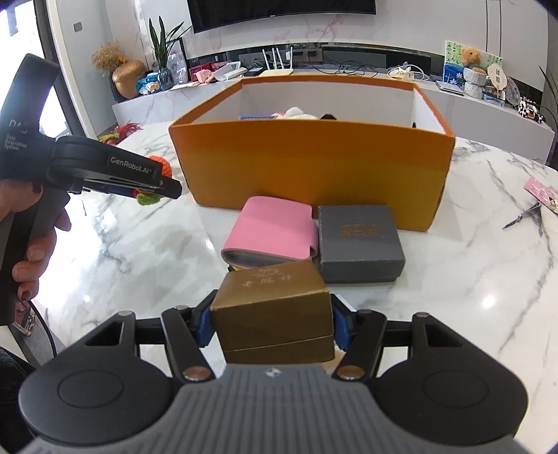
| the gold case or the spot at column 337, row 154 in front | The gold case |
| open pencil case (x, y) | Not in the image |
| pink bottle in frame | Nope |
